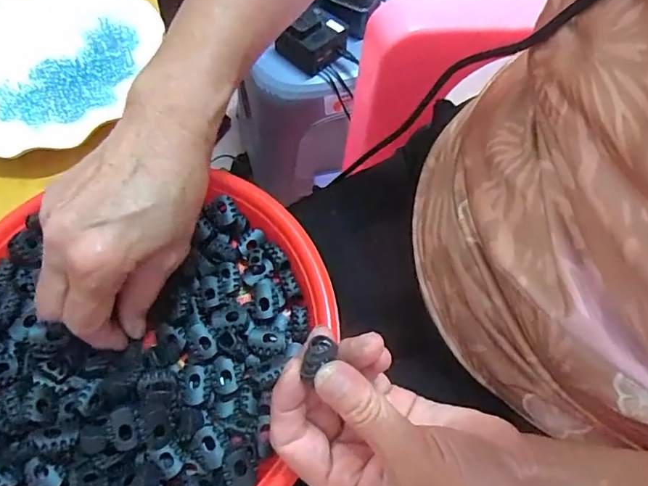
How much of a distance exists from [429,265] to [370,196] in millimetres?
137

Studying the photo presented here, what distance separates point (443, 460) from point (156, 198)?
0.578 ft

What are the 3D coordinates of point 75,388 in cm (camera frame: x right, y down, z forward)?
(-14.1, 8.2, 26.9)

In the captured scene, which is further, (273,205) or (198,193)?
(273,205)

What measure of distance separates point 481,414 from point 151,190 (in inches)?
7.76

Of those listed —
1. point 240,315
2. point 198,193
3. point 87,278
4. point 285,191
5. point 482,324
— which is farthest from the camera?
point 285,191

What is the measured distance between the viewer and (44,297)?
0.244m

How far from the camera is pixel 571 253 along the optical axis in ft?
0.893

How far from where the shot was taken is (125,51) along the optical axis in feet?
1.270

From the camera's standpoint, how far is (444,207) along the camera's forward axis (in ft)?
1.221

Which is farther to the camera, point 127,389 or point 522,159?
point 522,159

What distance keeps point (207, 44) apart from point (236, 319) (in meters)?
0.156

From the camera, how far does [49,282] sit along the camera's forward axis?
238mm

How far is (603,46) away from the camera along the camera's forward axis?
21.5 cm

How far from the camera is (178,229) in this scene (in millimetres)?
248

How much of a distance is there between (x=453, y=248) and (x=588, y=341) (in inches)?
4.24

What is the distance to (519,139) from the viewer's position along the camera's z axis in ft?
1.018

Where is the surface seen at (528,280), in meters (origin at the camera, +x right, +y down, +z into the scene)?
(0.117, 0.021, 0.288)

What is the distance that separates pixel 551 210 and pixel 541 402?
132 millimetres

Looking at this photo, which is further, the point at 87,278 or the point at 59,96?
the point at 59,96

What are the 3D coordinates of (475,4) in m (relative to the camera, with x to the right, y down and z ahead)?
(0.143, -0.227, 0.467)

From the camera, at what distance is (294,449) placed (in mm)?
226

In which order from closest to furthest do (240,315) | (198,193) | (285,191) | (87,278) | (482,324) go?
(87,278), (198,193), (240,315), (482,324), (285,191)
